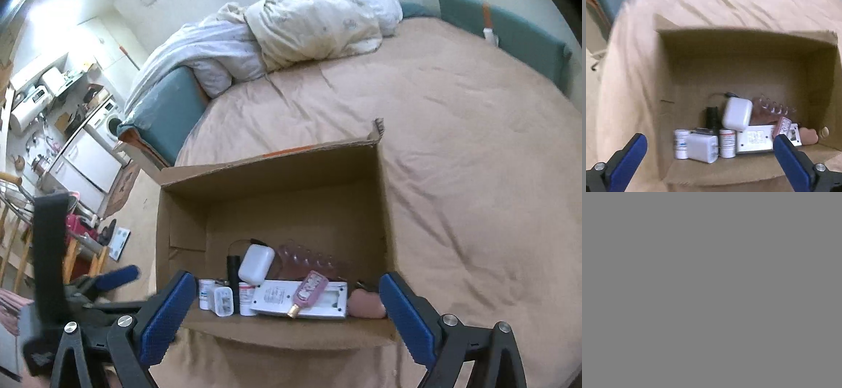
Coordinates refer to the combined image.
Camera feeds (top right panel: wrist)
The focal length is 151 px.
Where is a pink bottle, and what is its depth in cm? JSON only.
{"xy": [783, 127], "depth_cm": 23.3}
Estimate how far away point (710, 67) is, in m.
0.27
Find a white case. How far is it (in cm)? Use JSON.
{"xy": [737, 114], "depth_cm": 23.6}
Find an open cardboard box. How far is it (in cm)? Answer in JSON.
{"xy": [822, 70], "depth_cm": 22.5}
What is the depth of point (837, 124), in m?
0.18
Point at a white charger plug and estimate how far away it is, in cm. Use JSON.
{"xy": [703, 148], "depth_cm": 21.6}
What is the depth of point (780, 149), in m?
0.10
